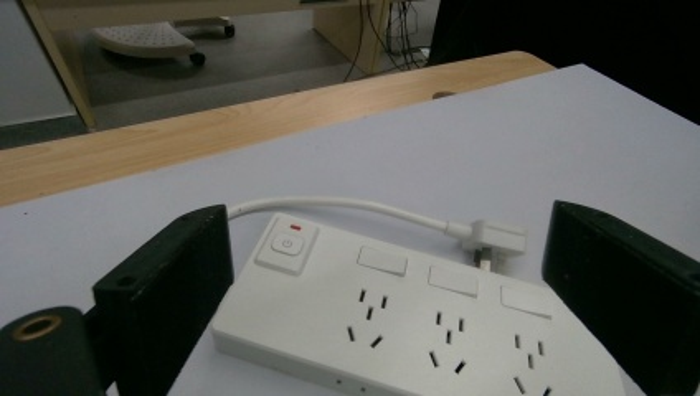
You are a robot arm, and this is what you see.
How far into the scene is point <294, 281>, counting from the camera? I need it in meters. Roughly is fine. Point <294, 281> appears at a camera distance of 0.20 meters.
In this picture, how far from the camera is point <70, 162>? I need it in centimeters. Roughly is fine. The estimated depth of point <70, 162> from the camera is 30 centimeters.
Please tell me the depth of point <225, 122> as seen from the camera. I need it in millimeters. The depth of point <225, 122> is 370 millimeters.
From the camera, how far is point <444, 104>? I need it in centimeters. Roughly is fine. Point <444, 104> lies at roughly 41 centimeters from the camera.
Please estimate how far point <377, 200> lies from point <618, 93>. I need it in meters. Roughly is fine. The distance separating point <377, 200> and point <618, 93> is roughly 0.42 meters.
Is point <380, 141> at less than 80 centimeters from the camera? Yes.
